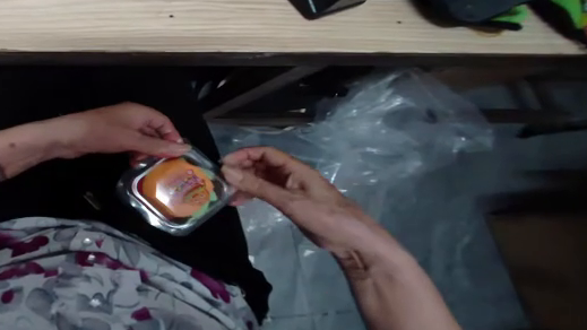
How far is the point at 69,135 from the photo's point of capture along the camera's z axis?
230mm

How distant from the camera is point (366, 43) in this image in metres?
0.37

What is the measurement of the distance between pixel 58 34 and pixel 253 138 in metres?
0.69

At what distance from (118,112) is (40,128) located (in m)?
0.07

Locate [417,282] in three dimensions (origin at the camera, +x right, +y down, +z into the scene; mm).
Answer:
(72, 105, 349)

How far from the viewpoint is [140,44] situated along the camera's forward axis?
25.4cm

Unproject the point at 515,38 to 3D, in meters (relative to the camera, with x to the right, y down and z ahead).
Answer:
(0.189, -0.164, 0.455)

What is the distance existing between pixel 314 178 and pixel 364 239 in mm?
63

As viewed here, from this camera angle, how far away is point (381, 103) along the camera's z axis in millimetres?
1016

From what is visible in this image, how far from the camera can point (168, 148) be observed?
304 millimetres

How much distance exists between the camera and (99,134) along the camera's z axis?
24.7 centimetres

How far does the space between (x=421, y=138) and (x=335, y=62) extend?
2.696 ft

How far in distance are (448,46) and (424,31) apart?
0.03 meters

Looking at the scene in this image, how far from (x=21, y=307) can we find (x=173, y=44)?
267mm

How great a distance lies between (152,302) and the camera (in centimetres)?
25.0

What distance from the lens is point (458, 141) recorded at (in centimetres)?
128.8

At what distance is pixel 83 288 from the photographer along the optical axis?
0.743 feet

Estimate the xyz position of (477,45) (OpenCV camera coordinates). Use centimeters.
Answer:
(15.5, -15.1, 43.2)
